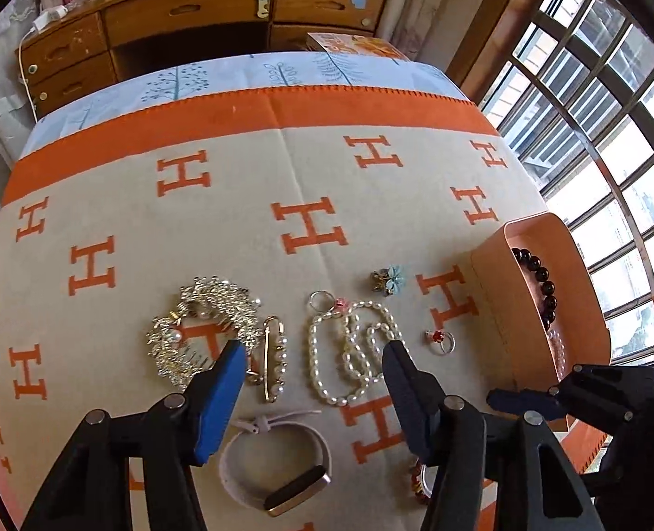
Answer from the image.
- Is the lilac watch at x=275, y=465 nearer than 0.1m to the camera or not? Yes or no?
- No
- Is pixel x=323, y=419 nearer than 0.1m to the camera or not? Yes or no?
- No
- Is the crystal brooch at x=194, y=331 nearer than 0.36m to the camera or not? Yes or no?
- Yes
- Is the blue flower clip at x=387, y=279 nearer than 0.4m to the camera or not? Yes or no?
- Yes
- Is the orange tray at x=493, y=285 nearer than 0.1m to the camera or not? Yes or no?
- No
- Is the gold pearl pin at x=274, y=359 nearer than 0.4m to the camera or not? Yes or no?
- Yes
